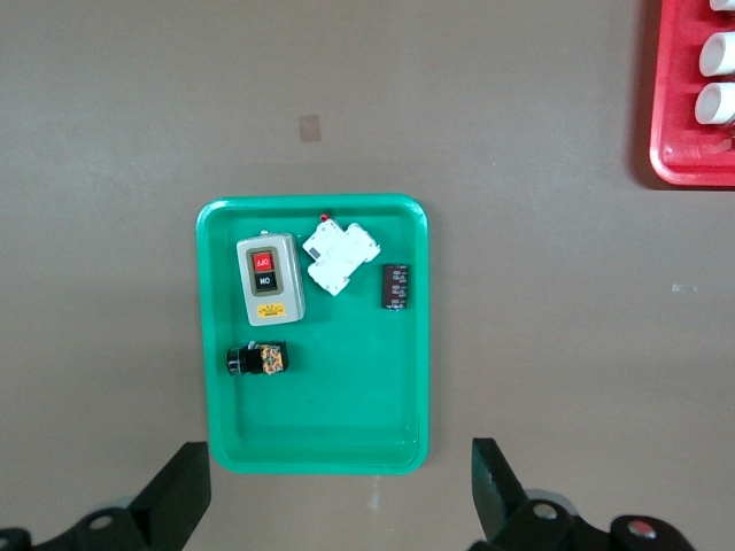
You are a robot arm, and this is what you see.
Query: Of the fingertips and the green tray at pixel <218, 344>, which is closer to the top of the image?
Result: The green tray at pixel <218, 344>.
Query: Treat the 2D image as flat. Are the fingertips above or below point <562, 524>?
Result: Above.
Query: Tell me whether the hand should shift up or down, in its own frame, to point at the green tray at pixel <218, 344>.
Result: Down.
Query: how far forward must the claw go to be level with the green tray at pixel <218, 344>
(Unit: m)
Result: 0.358m.
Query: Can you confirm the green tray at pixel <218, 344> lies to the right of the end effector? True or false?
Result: False.
